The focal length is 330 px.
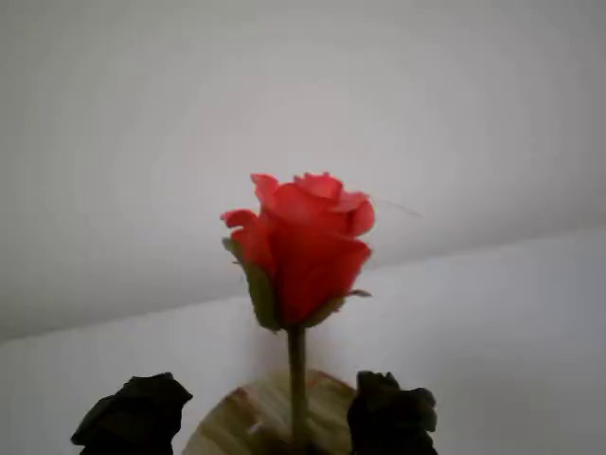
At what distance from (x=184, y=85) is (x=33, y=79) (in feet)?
0.51

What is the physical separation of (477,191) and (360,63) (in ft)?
0.69

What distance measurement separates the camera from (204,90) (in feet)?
1.10

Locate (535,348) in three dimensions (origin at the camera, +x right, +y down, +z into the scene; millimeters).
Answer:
(223, 85, 283)

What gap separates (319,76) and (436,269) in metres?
0.25

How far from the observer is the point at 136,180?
38.5cm

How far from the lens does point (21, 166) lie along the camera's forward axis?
1.235ft

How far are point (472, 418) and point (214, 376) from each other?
239mm

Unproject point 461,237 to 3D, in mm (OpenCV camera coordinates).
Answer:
(238, -15, 424)

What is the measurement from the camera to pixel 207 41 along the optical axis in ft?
1.05

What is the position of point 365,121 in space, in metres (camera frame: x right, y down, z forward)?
(0.096, -0.136, 0.353)

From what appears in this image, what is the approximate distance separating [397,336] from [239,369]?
16.8cm

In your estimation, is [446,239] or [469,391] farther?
[446,239]

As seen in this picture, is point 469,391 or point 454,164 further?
point 454,164

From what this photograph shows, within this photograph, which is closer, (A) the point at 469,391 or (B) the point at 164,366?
(A) the point at 469,391

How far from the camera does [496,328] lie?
308 mm

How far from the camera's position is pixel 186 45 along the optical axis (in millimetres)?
321

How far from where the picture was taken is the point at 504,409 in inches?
10.01

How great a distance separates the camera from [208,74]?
0.33 metres

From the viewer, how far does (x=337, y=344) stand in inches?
13.46

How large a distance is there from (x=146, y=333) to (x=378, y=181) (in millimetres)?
354
